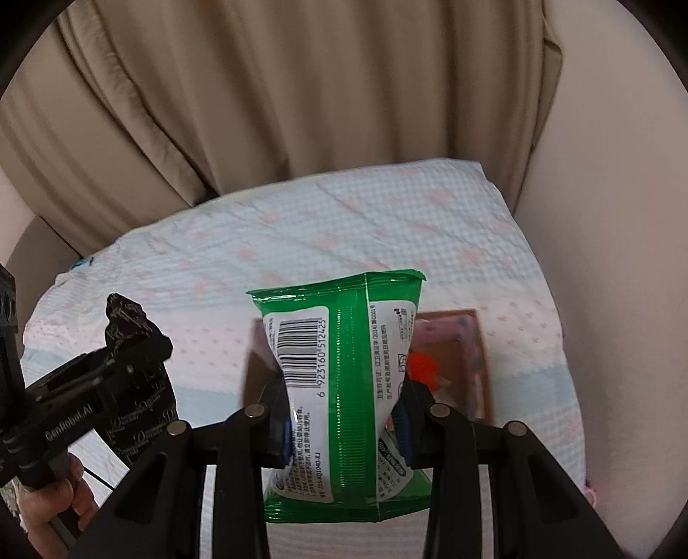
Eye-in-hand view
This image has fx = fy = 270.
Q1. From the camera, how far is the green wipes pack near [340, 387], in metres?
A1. ~0.085 metres

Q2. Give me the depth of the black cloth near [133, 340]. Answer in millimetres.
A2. ~130 millimetres

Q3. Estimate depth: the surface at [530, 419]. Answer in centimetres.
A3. ~29.7 centimetres

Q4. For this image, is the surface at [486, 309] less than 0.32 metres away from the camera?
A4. nope

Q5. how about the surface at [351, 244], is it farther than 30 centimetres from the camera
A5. yep

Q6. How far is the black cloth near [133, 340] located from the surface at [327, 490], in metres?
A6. ~0.148 metres

